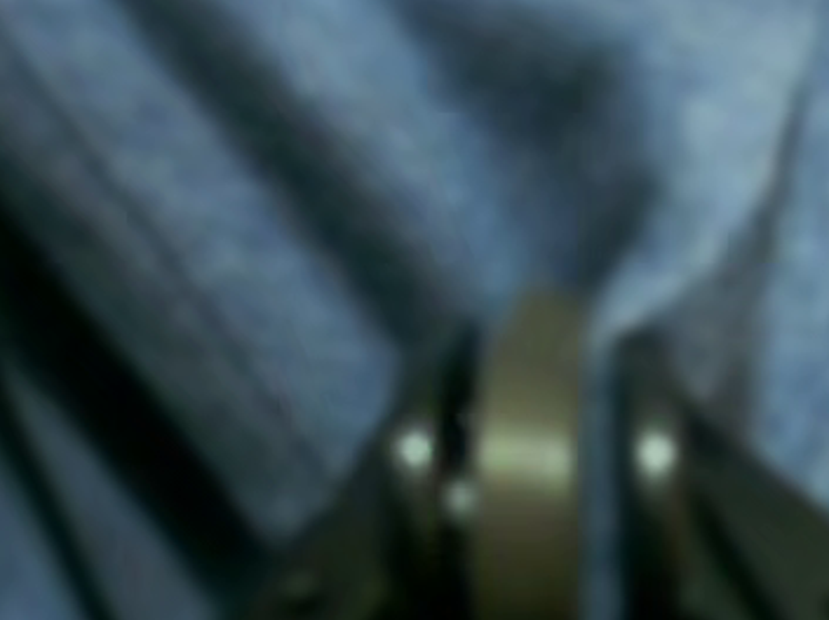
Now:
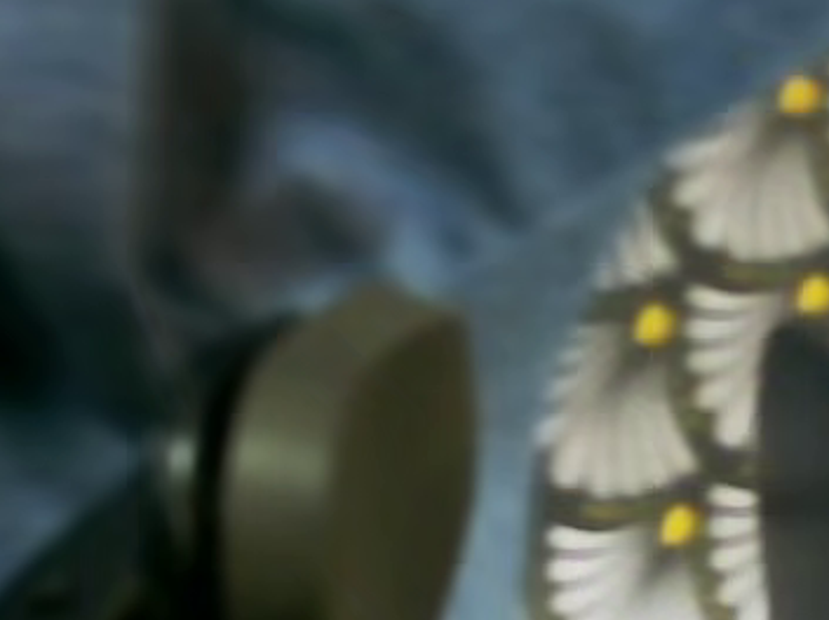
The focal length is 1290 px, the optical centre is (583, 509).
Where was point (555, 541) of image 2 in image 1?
out of view
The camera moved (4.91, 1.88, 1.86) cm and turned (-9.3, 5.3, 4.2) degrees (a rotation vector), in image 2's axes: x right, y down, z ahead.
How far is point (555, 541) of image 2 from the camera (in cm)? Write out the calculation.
Same point in image 1: out of view, so can't triangulate
Depth: about 18.2 cm
